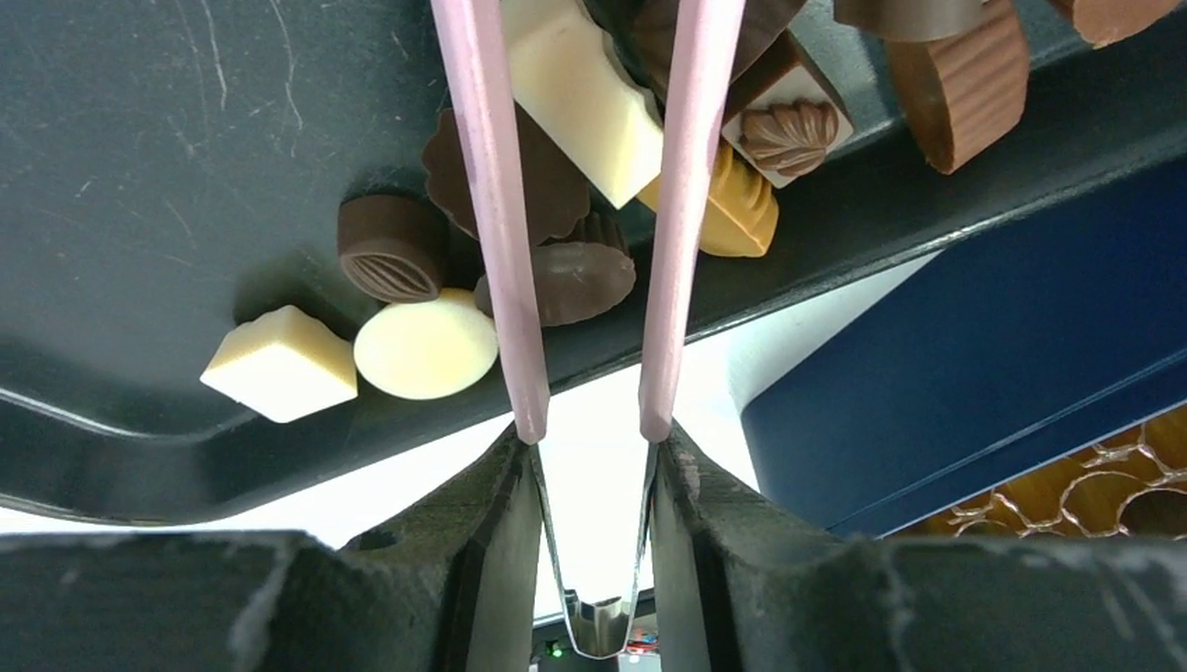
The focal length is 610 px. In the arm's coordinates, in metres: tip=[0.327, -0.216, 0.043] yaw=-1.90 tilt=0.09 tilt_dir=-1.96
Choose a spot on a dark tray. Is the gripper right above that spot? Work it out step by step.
Dark tray: at (175, 182)
Where the gripper would land: (584, 316)
Gap right in the image ≈ -0.082 m
Gap up in the image ≈ 0.053 m
Image right, in the arm's axes = (cos(yaw), sin(yaw)) = (cos(-1.90), sin(-1.90)) = (-0.323, -0.946)
Image up, in the arm's axes = (-sin(yaw), cos(yaw)) = (0.946, -0.323)
Move = gap right * image right + gap up * image up = -0.082 * (-0.323, -0.946) + 0.053 * (0.946, -0.323) = (0.077, 0.060) m
Goal = tip + move = (0.327, -0.216) + (0.077, 0.060) = (0.404, -0.156) m
Distance to move = sqrt(0.077^2 + 0.060^2) = 0.098 m
Lined up (within 0.02 m)? 0.098 >= 0.02, so no
